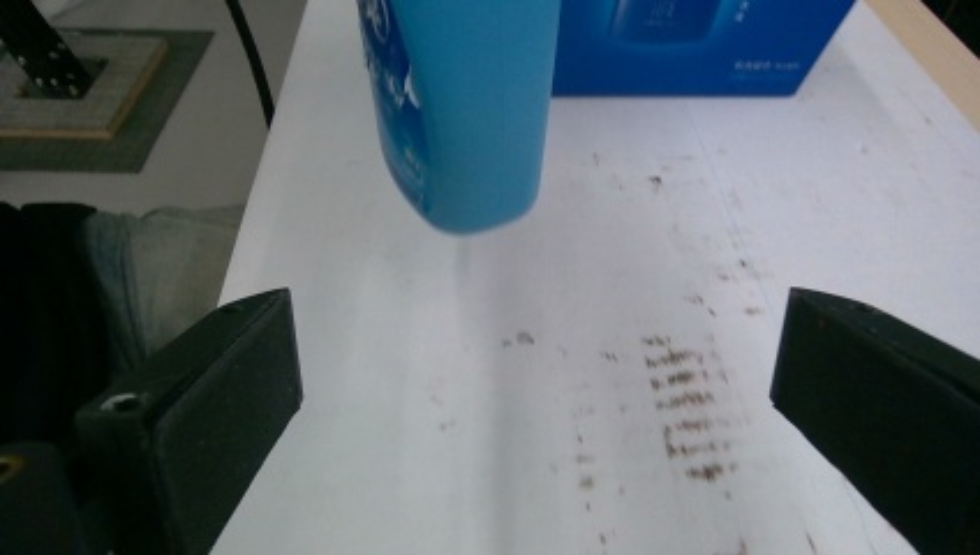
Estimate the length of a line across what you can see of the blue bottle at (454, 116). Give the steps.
Real size ≈ 4.3 cm
Edges: (377, 116), (546, 116)
Apparent size = 546 − 377 = 169 px
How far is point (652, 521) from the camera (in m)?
0.213
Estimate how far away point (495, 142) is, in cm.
12.4
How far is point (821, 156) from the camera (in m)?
0.341
